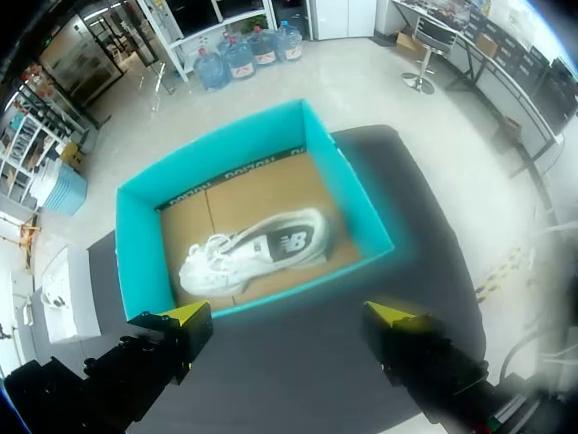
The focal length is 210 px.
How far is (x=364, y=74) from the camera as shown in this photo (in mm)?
1643

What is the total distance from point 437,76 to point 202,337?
291.7 centimetres

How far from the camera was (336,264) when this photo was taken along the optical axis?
1.214 feet

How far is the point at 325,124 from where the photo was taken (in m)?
1.454

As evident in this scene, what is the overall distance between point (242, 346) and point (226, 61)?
2160mm

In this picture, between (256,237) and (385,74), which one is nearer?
(256,237)

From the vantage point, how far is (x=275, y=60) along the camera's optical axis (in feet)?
5.878

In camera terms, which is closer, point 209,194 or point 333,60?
point 209,194

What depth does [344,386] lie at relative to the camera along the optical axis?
0.297m

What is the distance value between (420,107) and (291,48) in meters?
1.351

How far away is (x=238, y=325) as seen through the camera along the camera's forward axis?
0.362 m

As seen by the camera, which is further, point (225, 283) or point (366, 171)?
point (366, 171)

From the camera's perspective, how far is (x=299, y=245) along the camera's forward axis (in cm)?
34.7

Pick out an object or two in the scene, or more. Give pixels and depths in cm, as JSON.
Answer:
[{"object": "shoe", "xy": [257, 248], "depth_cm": 31.2}]

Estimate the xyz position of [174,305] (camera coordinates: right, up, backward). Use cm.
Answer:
(-24.5, -18.5, -37.4)

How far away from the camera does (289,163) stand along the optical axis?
1.490 feet

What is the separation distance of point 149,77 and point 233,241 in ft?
12.445

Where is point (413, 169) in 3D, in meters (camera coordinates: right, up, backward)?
(0.288, 0.114, -0.422)
